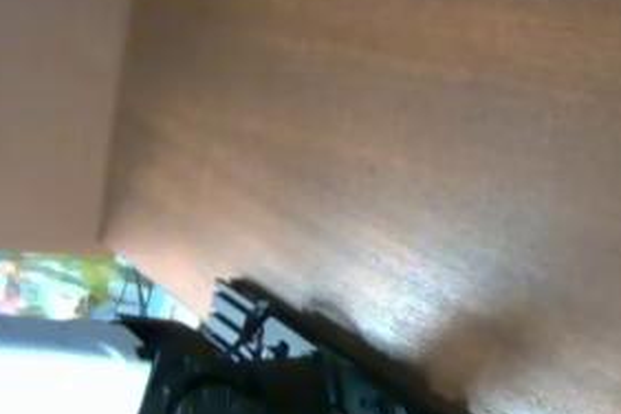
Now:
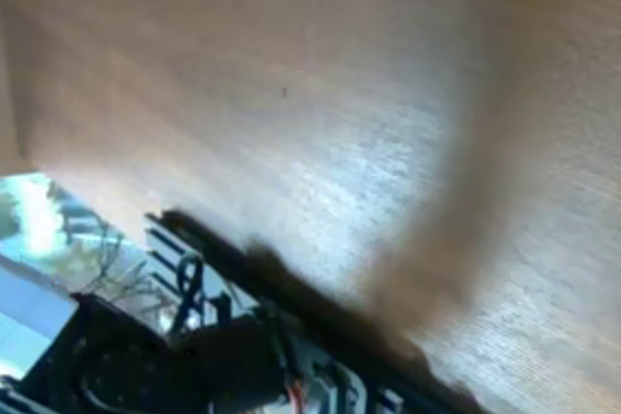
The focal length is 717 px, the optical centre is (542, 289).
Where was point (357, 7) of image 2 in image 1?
[446, 101]
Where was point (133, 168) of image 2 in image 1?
[207, 242]
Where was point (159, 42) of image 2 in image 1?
[261, 135]
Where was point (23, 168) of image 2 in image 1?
[97, 247]
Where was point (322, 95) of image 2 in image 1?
[404, 171]
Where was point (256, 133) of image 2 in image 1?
[336, 205]
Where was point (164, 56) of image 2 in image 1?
[262, 145]
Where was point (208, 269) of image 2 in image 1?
[271, 322]
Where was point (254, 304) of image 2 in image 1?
[312, 349]
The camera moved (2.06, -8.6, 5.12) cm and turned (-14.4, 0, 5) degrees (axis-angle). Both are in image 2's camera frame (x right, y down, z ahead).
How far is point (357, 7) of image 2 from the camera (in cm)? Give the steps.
Match in image 1: (446, 101)
Lens distortion: small
With the camera's turn undone = (446, 101) rotated by (14.4, 0, -5) degrees = (410, -99)
Parallax in y = -99 - 7 = -106 px
Pixels from centre = -99 - 289 = -388 px
Depth = (focal length * move down - pixels from centre * move ahead) / parallax = (717 * (-8.6) - (-388) * 5.12) / (-106) = (-6166.2 - (-1986.56)) / (-106) = -4179.64 / (-106) = 39.4 cm
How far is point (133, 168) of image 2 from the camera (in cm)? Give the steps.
Match in image 1: (207, 242)
Lens distortion: small
With the camera's turn undone = (207, 242) rotated by (14.4, 0, -5) degrees = (181, 86)
Parallax in y = 86 - 168 = -82 px
Pixels from centre = 86 - 289 = -203 px
Depth = (focal length * move down - pixels from centre * move ahead) / parallax = (717 * (-8.6) - (-203) * 5.12) / (-82) = (-6166.2 - (-1039.36)) / (-82) = -5126.84 / (-82) = 62.5 cm
